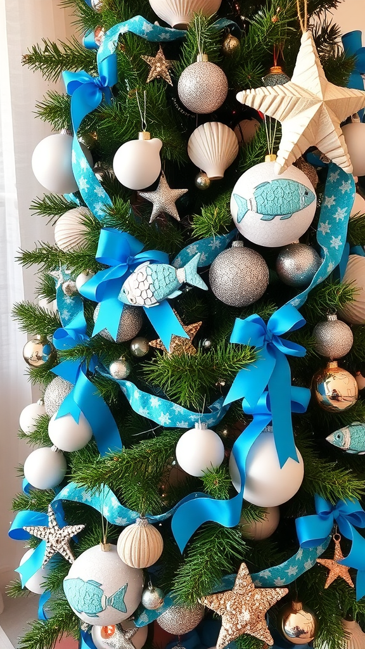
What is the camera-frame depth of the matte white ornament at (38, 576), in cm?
69.3
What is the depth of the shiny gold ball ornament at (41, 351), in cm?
70.6
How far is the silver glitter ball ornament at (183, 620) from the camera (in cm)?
59.5
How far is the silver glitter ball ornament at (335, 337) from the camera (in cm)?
55.5
